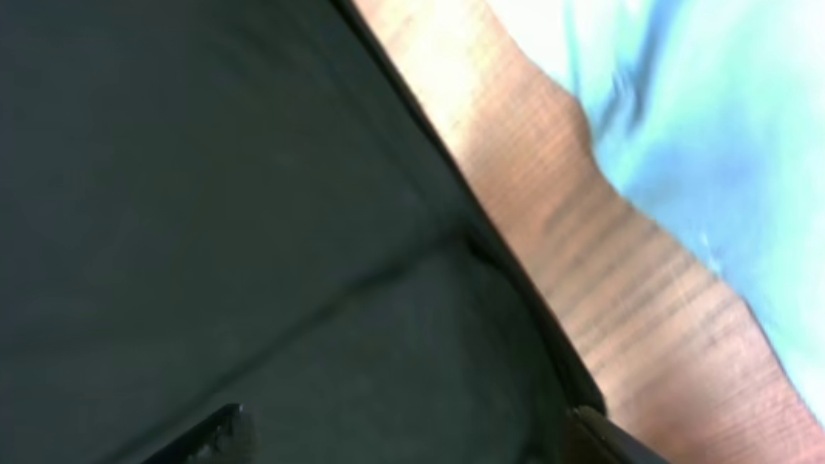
Say the move that gets the fingers lined up with the light blue cloth near column 729, row 71. Use millimeters. Roughly is fine. Write numbers in words.
right one hundred eight millimetres, up fifty-six millimetres
How far in the gripper's pointing direction does the light blue cloth near column 729, row 71 lie beyond the fingertips? Use millimeters. Roughly is fine. Write numbers in words.
one hundred five millimetres
